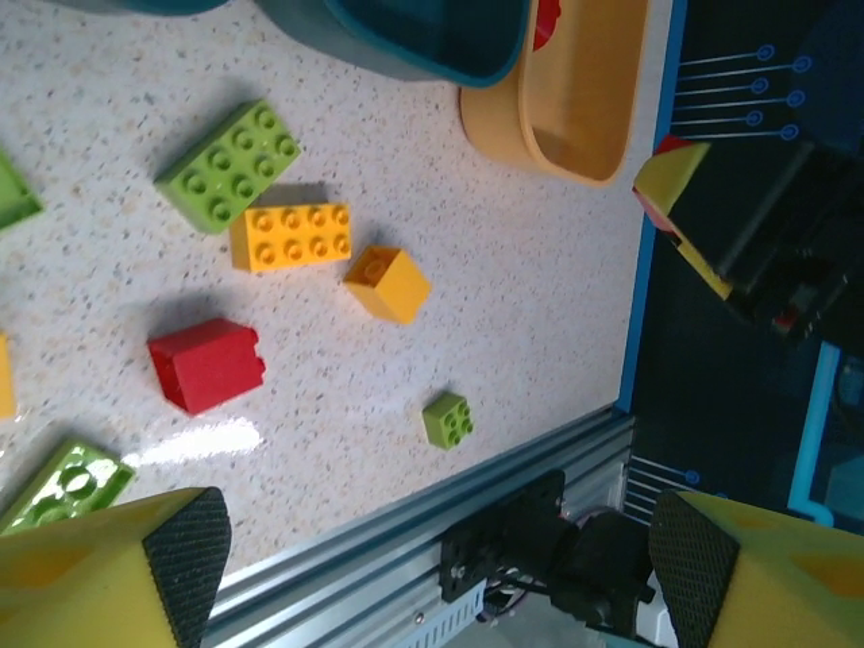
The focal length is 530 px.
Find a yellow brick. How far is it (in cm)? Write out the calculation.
Location: (272, 236)
Edges: (231, 241), (349, 235)
Span in pixels = sqrt((349 - 231)**2 + (241 - 235)**2) = 118 px
Actual span ~ 6.5 cm
Distance from the camera = focal length * actual span / span in pixels = 530 * 6.5 / 118 = 29.2 cm
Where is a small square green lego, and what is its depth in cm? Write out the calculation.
Location: (448, 424)
Edges: (428, 438), (466, 404)
Span in pixels = sqrt((466 - 428)**2 + (438 - 404)**2) = 51 px
Actual span ~ 4.0 cm
Distance from the camera = focal length * actual span / span in pixels = 530 * 4.0 / 51 = 41.6 cm
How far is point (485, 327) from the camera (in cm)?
44.8
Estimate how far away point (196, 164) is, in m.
0.23
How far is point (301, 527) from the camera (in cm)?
33.8
